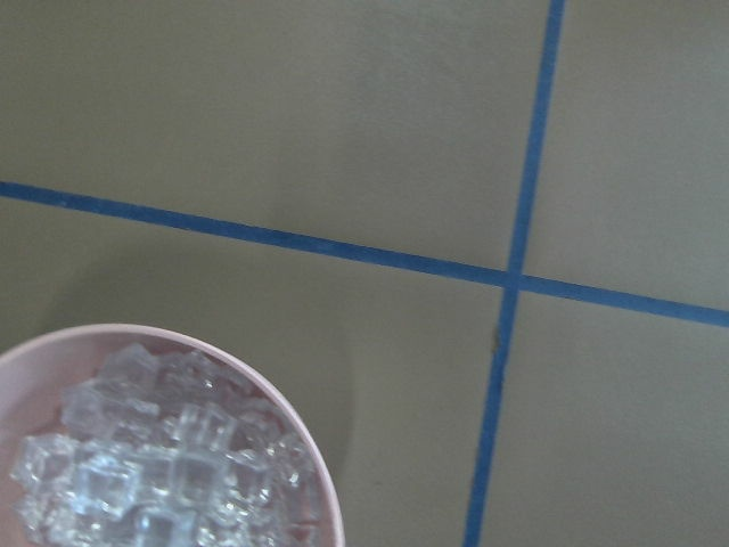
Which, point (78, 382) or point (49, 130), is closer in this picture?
point (78, 382)

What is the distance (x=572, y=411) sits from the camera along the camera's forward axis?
1.098ft

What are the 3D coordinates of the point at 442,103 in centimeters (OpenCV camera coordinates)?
(5.0, -11.0, 34.3)

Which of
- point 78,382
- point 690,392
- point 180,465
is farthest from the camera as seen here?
point 690,392

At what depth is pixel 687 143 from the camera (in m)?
0.34

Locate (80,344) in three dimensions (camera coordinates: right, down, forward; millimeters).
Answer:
(-137, 35, 252)

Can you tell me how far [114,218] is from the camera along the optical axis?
0.34 meters

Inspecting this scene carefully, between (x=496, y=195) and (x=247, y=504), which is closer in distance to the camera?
(x=247, y=504)

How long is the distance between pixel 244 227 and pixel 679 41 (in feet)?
1.02

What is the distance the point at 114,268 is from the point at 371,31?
22.6 centimetres

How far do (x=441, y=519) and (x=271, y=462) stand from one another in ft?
0.40

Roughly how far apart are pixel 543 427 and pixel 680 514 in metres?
0.10

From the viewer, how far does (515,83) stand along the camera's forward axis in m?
0.34

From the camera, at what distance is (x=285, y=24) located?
1.130 feet

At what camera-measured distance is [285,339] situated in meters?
0.34

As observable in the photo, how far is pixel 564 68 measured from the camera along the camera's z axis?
1.130 ft

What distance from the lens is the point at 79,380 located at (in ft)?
0.96

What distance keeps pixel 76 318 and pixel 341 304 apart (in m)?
0.17

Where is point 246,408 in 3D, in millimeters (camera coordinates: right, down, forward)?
(-65, 75, 289)

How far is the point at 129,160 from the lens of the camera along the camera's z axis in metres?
0.34

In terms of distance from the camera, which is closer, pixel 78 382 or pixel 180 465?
pixel 180 465

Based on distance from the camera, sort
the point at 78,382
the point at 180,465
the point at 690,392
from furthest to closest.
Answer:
the point at 690,392 → the point at 78,382 → the point at 180,465

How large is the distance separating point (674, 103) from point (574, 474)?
9.81 inches
